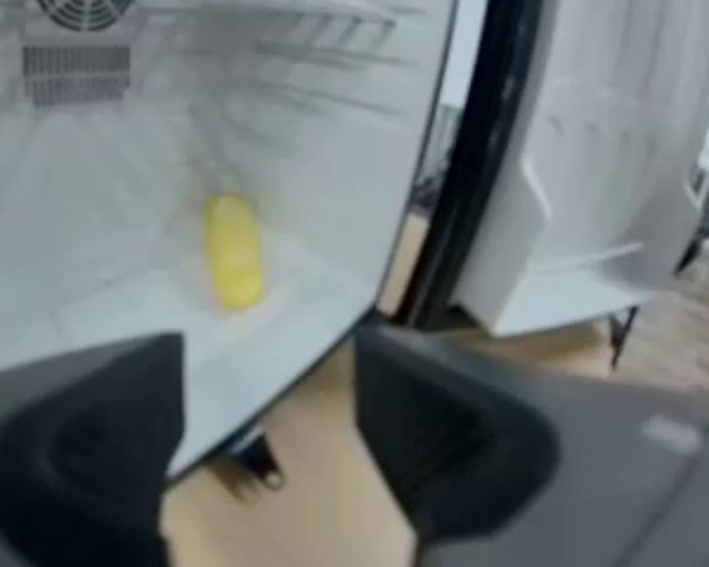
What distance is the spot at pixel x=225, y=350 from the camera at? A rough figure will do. about 27 centimeters
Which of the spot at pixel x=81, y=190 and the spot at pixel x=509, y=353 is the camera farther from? the spot at pixel x=509, y=353
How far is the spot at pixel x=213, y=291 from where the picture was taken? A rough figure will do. about 30 centimeters
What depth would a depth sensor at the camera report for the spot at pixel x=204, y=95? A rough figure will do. about 29 centimeters
